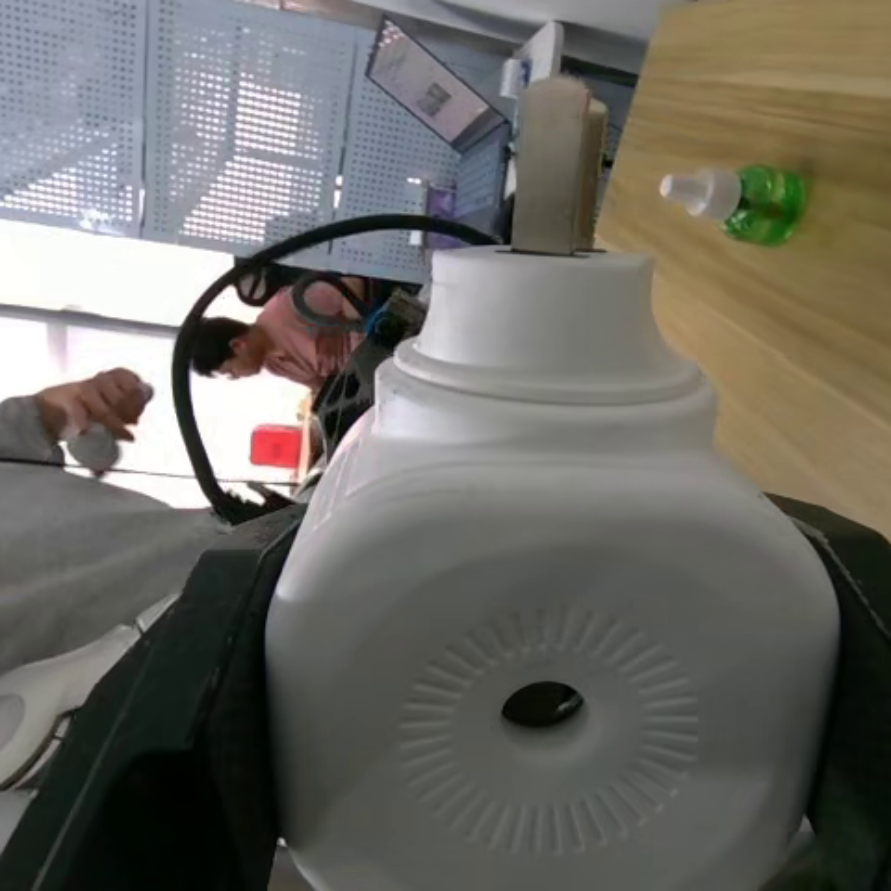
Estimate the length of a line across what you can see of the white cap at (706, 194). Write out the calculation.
Physical size: about 4.3 cm
Endpoints: (661, 194), (739, 194)
Apparent size = 739 - 661 = 78 px
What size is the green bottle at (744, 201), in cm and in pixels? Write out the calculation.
Physical size: about 8.3 cm
Endpoints: (661, 184), (803, 213)
Apparent size = sqrt((803 - 661)^2 + (213 - 184)^2) = 145 px
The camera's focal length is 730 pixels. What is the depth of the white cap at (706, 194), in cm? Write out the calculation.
Distance = focal length * physical size / apparent size = 730 * 4.3 / 78 = 40.2 cm
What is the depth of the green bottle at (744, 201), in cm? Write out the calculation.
Distance = focal length * physical size / apparent size = 730 * 8.3 / 145 = 41.8 cm
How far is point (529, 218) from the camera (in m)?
0.073
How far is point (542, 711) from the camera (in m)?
0.076
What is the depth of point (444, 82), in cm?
109.0
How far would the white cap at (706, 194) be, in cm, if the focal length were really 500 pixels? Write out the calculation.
Distance = focal length * physical size / apparent size = 500 * 4.3 / 78 = 27.6 cm
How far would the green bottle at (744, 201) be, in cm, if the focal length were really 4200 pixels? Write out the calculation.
Distance = focal length * physical size / apparent size = 4200 * 8.3 / 145 = 240.4 cm
